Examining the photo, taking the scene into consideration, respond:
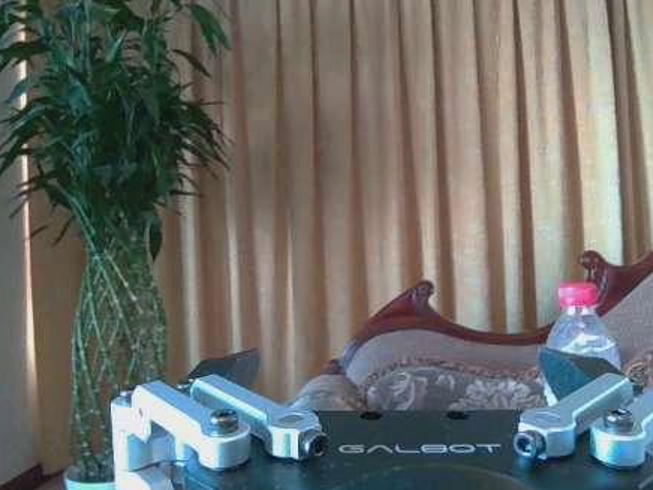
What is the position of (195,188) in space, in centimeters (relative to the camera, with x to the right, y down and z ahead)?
(-55.2, -24.4, 254.2)

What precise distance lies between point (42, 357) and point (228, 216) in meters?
1.070

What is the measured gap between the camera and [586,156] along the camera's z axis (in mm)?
2384

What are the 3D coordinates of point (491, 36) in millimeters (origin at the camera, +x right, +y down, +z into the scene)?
(709, -894, 2448)

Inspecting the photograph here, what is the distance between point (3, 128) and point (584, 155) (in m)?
2.492

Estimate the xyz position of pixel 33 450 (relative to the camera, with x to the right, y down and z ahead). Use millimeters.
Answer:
(-1323, 929, 2800)

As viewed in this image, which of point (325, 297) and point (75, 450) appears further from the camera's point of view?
point (325, 297)

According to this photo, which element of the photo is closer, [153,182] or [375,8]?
[153,182]

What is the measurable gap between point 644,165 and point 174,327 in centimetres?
215.5

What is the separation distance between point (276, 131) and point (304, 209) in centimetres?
37.0

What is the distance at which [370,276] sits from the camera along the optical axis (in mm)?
2589

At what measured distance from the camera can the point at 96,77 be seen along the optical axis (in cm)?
189.7

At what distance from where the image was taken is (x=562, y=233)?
2.400 meters

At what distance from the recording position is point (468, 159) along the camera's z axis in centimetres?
247.3

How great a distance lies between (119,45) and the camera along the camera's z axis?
1.842 meters

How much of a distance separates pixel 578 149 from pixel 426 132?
64.8 centimetres

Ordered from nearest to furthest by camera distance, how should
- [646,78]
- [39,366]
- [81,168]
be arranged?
[81,168] < [646,78] < [39,366]

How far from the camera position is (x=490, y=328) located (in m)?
2.445

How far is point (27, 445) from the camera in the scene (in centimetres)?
276.0

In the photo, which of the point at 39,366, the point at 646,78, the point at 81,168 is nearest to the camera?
the point at 81,168

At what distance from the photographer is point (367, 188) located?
256.6 centimetres

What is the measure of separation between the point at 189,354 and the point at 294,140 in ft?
3.453

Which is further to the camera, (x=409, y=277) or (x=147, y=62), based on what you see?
(x=409, y=277)
